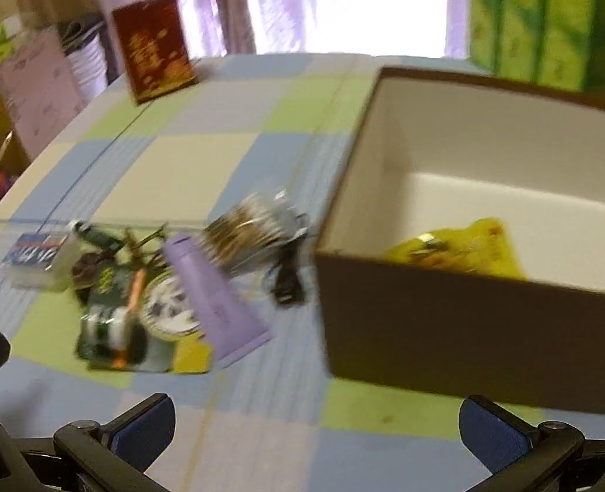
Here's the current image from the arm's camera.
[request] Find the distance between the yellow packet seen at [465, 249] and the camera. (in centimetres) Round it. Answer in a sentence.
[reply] The distance between the lens and the yellow packet seen at [465, 249] is 33 centimetres.
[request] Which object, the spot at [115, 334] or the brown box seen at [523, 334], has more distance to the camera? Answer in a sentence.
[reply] Between the brown box seen at [523, 334] and the spot at [115, 334], the one that lies farther from the camera is the spot at [115, 334].
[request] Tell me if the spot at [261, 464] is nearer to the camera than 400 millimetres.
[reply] Yep
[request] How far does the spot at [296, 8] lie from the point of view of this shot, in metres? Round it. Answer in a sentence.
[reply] The camera is separated from the spot at [296, 8] by 1.42 metres.
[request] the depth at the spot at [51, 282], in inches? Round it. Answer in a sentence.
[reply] The spot at [51, 282] sits 14 inches from the camera.
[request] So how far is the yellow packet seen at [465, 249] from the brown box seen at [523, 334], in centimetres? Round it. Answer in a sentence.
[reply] Taking depth into account, the yellow packet seen at [465, 249] and the brown box seen at [523, 334] are 14 centimetres apart.
